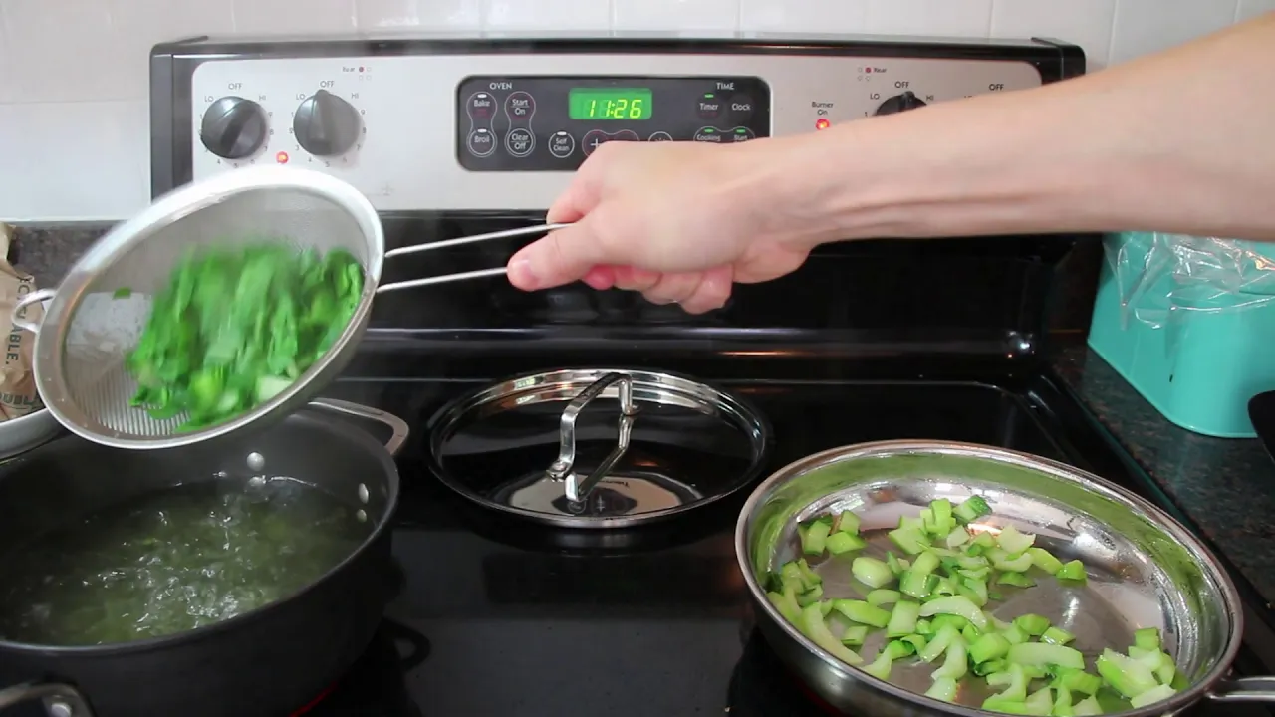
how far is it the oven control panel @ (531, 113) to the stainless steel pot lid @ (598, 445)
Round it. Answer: 10 inches.
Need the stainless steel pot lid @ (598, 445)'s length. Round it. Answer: 10 inches.
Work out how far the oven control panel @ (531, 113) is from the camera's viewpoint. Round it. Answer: 39 inches.
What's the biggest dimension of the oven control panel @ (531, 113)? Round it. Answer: 25 inches.
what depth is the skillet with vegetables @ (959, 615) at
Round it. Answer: 32 inches.
